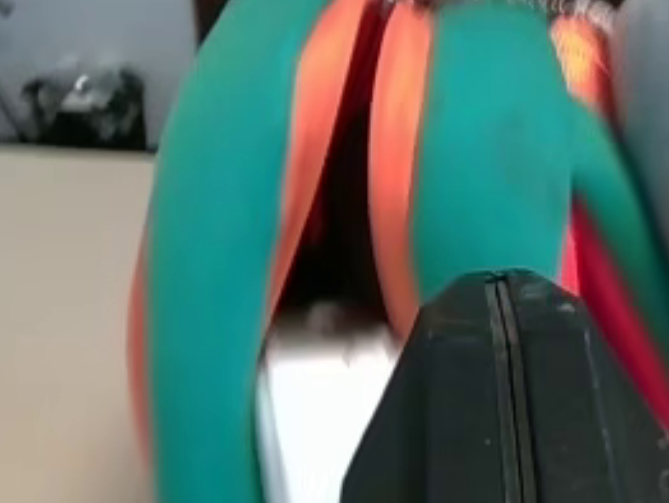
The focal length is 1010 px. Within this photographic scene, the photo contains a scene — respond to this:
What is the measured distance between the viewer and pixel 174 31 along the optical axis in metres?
2.416

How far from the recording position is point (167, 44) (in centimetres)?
243.7

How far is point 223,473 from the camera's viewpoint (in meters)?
0.173

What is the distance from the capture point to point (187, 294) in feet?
0.582

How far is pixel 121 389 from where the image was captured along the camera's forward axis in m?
0.502

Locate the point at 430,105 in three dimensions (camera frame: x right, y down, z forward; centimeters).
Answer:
(1.8, -2.6, 18.2)

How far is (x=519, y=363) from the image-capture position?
89mm

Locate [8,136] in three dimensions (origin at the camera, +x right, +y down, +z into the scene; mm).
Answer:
(-808, -287, 2608)

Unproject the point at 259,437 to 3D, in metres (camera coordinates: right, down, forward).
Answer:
(-0.012, 0.032, 0.175)

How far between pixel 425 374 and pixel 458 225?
85mm

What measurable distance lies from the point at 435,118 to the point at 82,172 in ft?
1.915

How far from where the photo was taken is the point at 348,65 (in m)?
0.196

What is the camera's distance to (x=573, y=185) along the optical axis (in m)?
0.185

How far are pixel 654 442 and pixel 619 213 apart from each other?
0.115 meters

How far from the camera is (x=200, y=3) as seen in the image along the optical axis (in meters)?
2.364

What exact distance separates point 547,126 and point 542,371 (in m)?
0.100
